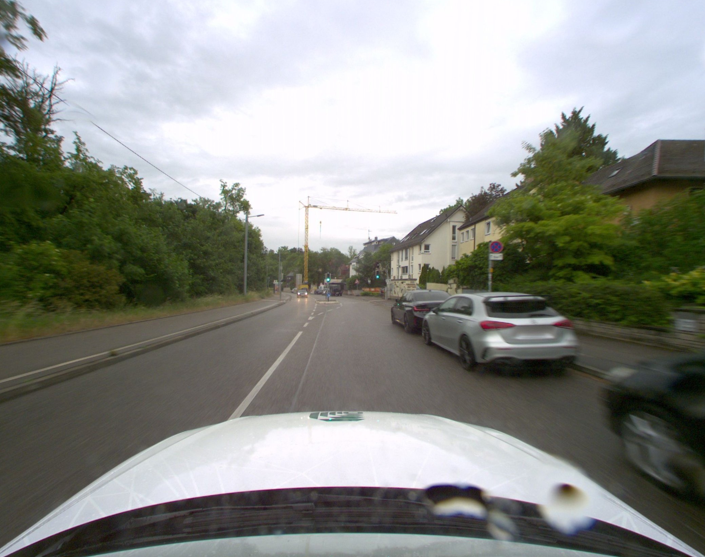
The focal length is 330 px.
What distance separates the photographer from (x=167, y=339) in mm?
8937

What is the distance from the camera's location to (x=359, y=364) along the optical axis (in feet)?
20.9

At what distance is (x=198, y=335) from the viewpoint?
10.3m

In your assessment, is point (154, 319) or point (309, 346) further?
point (154, 319)

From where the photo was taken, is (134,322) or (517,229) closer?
(134,322)

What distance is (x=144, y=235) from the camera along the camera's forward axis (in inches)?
712

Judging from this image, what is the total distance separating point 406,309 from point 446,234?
40045 mm

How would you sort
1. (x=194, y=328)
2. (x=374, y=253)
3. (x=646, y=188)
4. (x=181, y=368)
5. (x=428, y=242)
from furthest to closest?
(x=374, y=253) > (x=428, y=242) > (x=646, y=188) > (x=194, y=328) > (x=181, y=368)

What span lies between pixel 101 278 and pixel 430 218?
173 feet

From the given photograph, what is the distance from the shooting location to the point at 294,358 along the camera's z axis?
23.2 ft

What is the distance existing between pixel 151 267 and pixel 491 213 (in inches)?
692

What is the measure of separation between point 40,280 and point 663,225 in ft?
67.3

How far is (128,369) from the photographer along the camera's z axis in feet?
19.6

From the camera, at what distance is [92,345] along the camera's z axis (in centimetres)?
758

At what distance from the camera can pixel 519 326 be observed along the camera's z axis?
567cm

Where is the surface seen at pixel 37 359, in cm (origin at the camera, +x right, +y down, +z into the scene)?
(-626, 158, 611)

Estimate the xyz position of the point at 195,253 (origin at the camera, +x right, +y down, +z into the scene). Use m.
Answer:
(-11.53, -1.82, 23.46)

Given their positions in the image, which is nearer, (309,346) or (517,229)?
(309,346)

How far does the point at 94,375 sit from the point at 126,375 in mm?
558

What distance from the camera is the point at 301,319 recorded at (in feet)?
52.7

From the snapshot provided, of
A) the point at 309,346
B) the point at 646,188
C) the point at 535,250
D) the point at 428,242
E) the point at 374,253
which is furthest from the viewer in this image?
the point at 374,253

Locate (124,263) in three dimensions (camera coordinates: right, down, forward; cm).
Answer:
(-1113, -70, 1535)

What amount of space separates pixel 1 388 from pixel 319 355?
5274 mm
